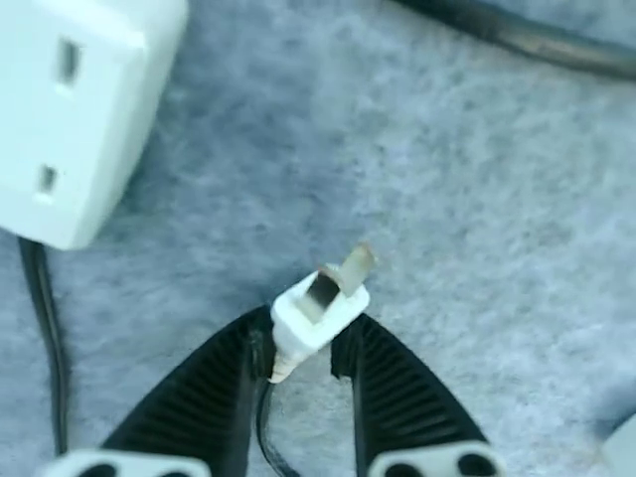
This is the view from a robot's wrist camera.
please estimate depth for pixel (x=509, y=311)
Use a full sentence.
Judging by eye, pixel (x=509, y=311) is 11.9 centimetres from the camera.
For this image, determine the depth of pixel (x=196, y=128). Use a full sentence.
The camera is separated from pixel (x=196, y=128) by 8.9 centimetres.
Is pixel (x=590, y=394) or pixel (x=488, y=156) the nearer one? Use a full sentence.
Of pixel (x=590, y=394) and pixel (x=488, y=156), the camera is closer to pixel (x=488, y=156).
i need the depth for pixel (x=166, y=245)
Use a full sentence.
From the lens, pixel (x=166, y=245) is about 10.6 centimetres away.
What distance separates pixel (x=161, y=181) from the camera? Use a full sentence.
Pixel (x=161, y=181) lies at roughly 9.6 centimetres from the camera.
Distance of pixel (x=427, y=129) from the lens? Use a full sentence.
Judging by eye, pixel (x=427, y=129) is 8.8 centimetres from the camera.
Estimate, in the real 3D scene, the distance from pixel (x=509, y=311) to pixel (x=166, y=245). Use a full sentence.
The segment joining pixel (x=509, y=311) and pixel (x=166, y=245) has a length of 8.9 centimetres.
